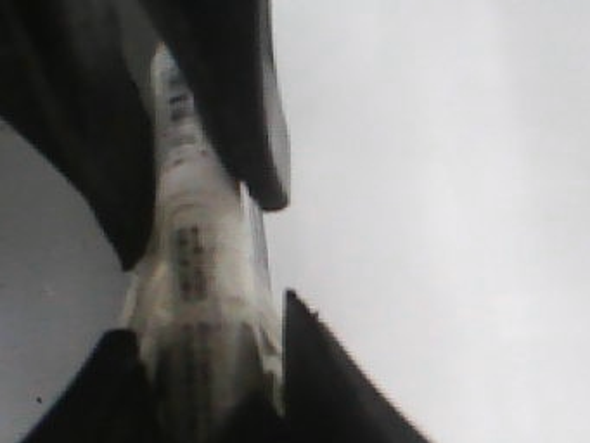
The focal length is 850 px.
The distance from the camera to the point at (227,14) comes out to 4.5 inches.
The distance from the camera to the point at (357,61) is 15.7 inches.
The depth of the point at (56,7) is 4.5 inches.
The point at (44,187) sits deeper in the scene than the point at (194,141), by 35.9 inches.
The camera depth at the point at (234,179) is 5.5 inches.
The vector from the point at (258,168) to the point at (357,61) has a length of 10.5 inches.
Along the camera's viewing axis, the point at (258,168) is 5.6 inches out.
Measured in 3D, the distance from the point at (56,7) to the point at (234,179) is 1.7 inches.
